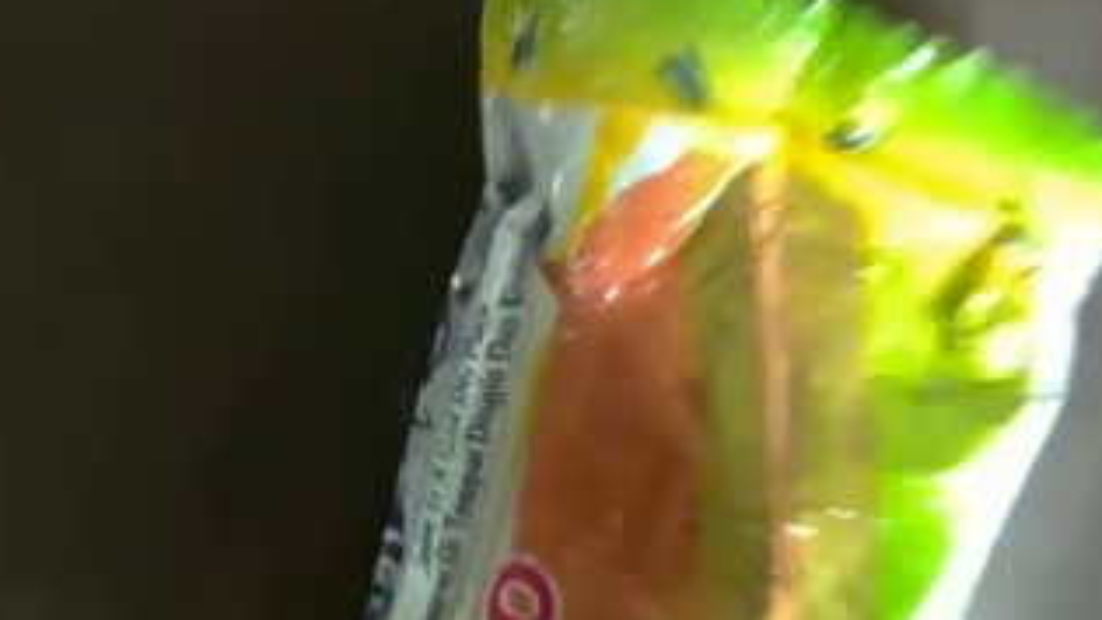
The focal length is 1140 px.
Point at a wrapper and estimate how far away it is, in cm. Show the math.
Pixel: (711, 411)
Edges: (415, 419), (992, 536)
Size in pixels = sqrt((992 - 415)^2 + (536 - 419)^2) = 589 px
True size ≈ 4.7 cm
Depth = focal length * true size / size in pixels = 1140 * 4.7 / 589 = 9.1 cm
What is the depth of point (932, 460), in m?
0.09
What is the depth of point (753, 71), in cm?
8.7
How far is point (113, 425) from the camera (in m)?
0.10
